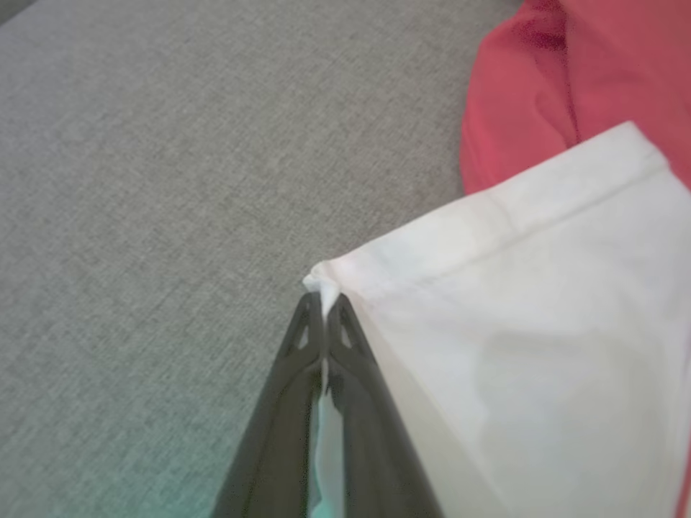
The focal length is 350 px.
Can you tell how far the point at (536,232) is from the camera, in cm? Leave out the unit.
10
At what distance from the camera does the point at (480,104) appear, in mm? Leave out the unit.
115
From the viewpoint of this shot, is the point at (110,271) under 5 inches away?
Yes
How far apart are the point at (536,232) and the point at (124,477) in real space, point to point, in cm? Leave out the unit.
13
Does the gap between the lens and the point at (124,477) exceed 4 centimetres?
Yes
